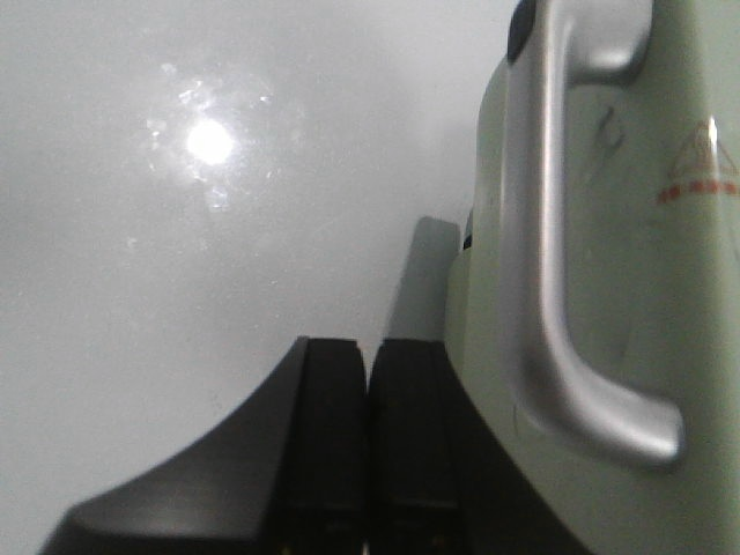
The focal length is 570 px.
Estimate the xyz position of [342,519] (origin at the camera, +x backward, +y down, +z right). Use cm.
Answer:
(-7.2, 3.4, -0.4)

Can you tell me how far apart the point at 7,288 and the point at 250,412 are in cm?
26.8

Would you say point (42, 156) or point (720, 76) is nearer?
point (720, 76)

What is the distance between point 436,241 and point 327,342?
291mm

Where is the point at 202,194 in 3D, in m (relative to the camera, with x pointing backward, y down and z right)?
(-0.346, -0.035, -0.102)

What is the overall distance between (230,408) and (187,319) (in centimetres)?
5.5

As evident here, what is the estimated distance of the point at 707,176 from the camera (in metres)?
0.148

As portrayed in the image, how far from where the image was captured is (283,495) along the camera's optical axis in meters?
0.073

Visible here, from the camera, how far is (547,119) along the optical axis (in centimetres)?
14.0

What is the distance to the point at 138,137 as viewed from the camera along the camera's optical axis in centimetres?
34.2

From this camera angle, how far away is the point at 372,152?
400mm

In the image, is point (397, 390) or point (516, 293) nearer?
point (397, 390)

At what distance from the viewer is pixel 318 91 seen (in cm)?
39.8

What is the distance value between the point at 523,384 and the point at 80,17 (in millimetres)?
353

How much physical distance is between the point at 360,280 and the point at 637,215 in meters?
0.223

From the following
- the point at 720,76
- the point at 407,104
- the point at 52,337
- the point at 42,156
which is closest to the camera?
the point at 720,76

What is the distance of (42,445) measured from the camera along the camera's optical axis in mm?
280

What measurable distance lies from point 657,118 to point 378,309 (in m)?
0.231

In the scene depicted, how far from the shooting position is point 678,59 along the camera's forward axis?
0.528 ft

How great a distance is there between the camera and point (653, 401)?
133mm

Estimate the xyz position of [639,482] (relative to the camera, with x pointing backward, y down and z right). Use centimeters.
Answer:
(-14.2, 5.7, 6.7)

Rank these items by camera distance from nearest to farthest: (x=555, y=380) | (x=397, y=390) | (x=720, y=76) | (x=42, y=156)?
(x=397, y=390), (x=555, y=380), (x=720, y=76), (x=42, y=156)
